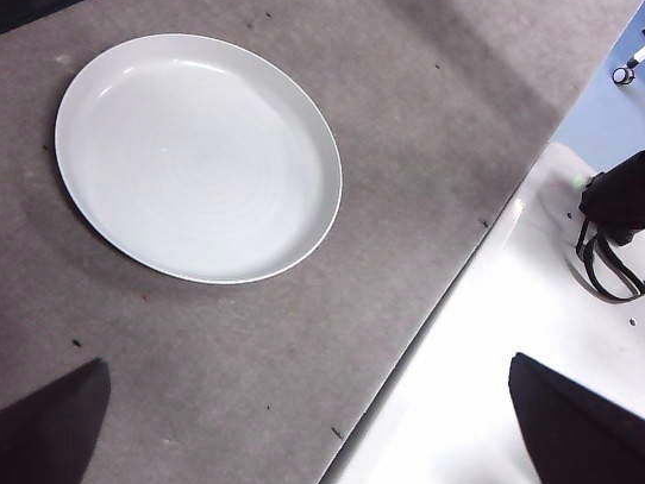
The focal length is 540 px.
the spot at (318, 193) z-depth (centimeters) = 38.9
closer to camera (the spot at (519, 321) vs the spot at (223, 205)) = spot at (223, 205)
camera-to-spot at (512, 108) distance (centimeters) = 53.5
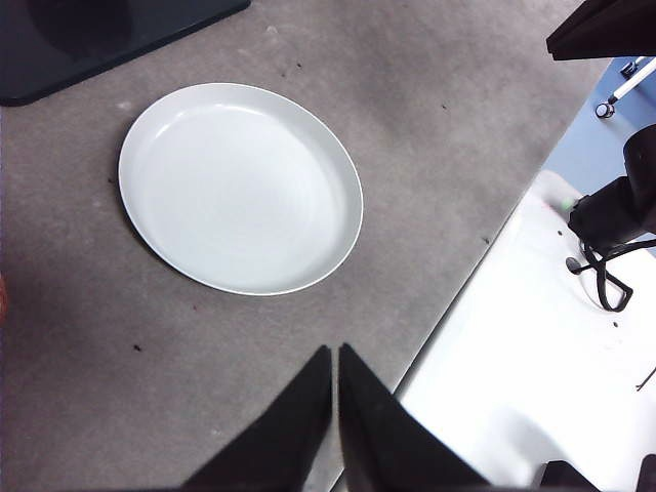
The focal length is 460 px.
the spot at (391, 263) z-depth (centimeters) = 40.0
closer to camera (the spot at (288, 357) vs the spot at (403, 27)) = spot at (288, 357)
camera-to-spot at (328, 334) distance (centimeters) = 35.0
